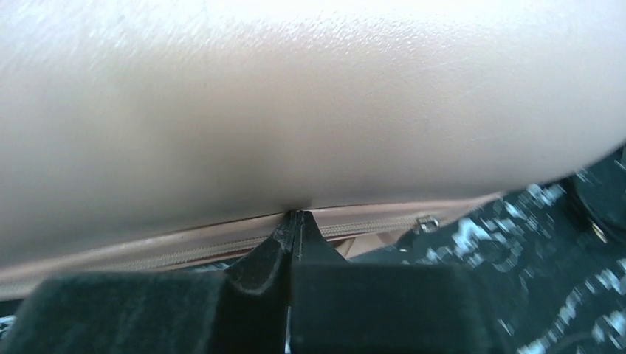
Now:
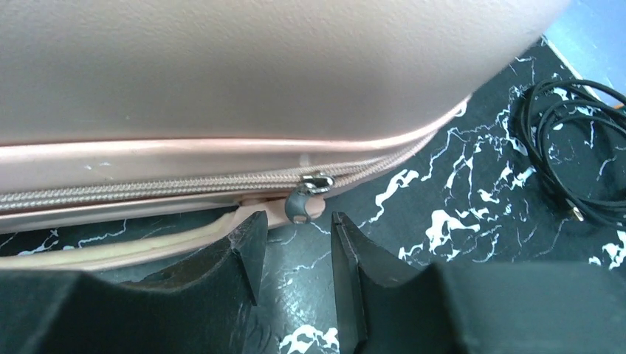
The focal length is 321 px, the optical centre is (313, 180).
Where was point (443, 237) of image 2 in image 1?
[470, 246]
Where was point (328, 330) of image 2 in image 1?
hidden
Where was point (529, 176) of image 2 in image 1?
[559, 197]
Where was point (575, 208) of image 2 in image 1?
[597, 228]
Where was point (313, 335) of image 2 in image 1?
hidden
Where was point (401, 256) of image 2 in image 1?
[433, 259]
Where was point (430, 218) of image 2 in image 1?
[460, 229]
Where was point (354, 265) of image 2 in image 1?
on the gripper
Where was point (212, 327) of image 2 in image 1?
on the gripper
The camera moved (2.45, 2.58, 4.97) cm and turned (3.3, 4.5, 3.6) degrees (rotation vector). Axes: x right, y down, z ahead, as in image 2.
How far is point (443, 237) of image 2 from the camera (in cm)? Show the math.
Match in image 1: (470, 246)
Lens distortion: small
With the camera's turn undone = (470, 246) rotated by (-3.3, -4.5, -3.6) degrees = (446, 254)
Shift in y = 254 - 237 = 17 px
Pixels from centre = 254 - 180 = 74 px
Depth = (focal length * move down - pixels from centre * move ahead) / shift = (321 * 2.58 - 74 * 4.97) / 17 = (828.18 - 367.78) / 17 = 460.4 / 17 = 27.1 cm
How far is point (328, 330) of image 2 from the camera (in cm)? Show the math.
Match in image 1: hidden, so can't triangulate
Depth by eye: about 22.9 cm
